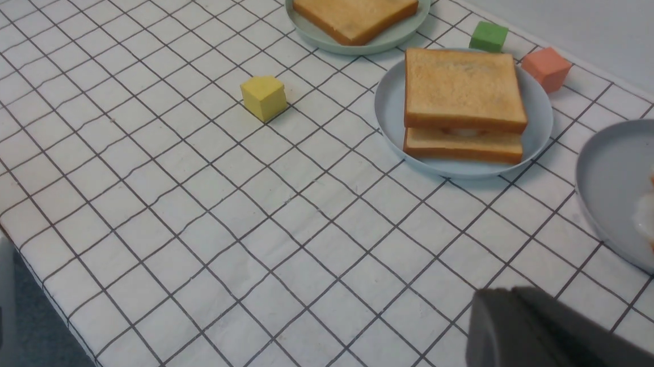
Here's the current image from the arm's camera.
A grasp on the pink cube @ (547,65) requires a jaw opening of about 47 mm.
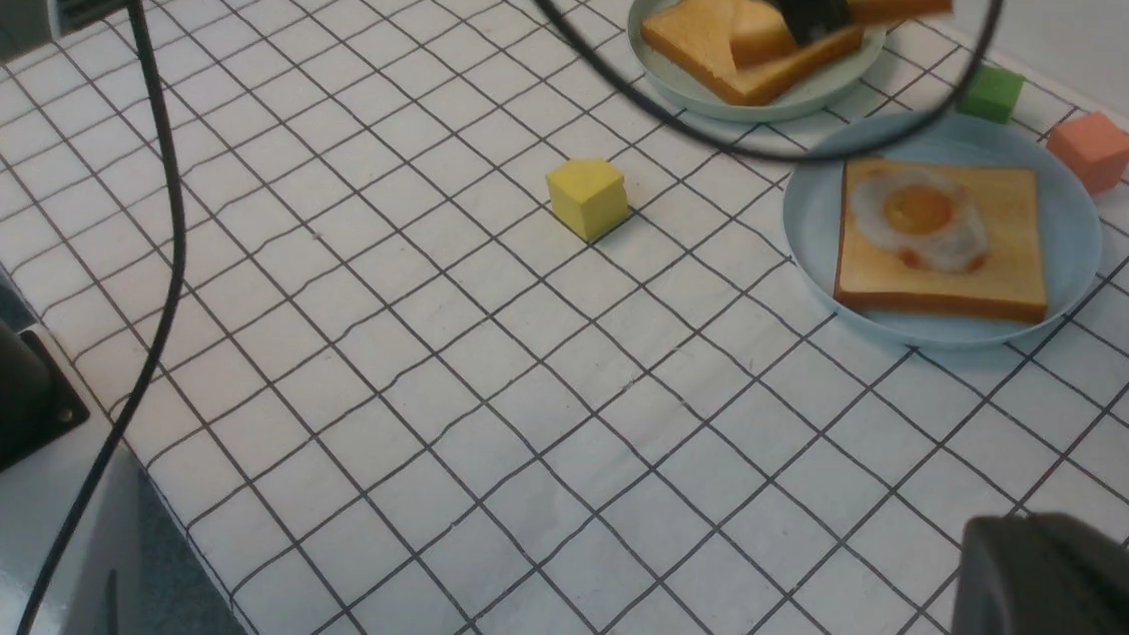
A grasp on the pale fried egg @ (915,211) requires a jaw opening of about 87 mm.
